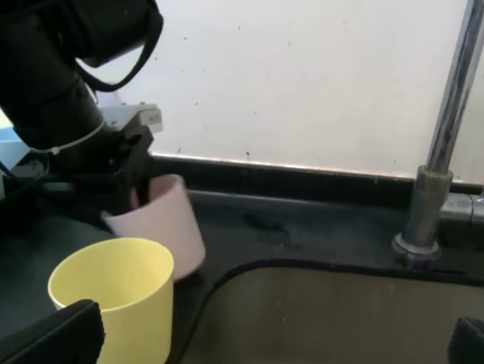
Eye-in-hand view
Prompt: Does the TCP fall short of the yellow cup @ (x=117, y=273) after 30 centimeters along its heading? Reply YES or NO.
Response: NO

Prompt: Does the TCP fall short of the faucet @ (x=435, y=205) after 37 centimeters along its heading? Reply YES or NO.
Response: NO

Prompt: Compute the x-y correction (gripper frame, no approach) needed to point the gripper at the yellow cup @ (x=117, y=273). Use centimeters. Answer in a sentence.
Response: To line the gripper up with the yellow cup @ (x=117, y=273) in its own frame, it should move 13 centimeters left and 10 centimeters down.

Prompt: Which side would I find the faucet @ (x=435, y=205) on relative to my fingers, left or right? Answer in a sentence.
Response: In the photo, the faucet @ (x=435, y=205) is found to the right of the gripper.

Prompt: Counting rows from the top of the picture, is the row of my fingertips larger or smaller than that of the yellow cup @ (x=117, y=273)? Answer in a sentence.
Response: The row number is larger for the fingertips.

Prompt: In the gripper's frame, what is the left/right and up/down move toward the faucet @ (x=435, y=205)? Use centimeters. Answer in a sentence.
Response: In the end effector's frame, pointing the fingers straight at the faucet @ (x=435, y=205) calls for a shift of 16 centimeters right and 11 centimeters down.

